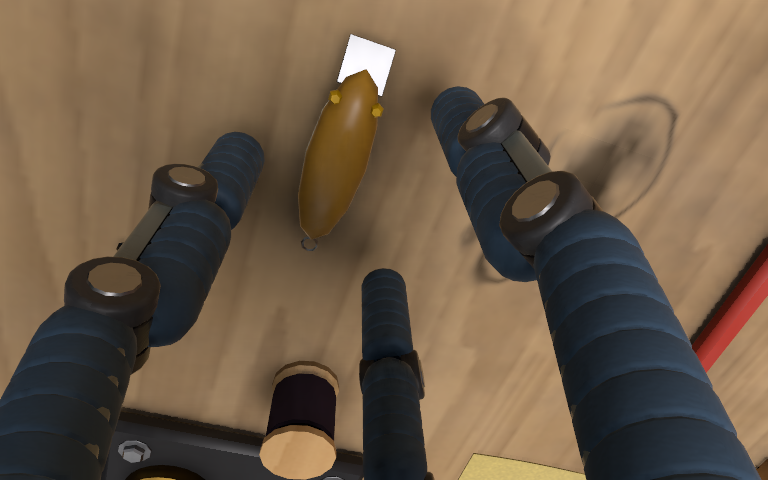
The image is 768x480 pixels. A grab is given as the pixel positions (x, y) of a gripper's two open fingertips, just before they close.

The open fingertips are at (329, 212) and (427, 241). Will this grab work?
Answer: No

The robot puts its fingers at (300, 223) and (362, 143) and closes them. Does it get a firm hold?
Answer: No

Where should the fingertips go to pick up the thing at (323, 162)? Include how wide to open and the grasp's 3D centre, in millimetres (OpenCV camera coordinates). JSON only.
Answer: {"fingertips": [[276, 135], [393, 169]], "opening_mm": 44, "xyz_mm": [-17, -31, 197]}

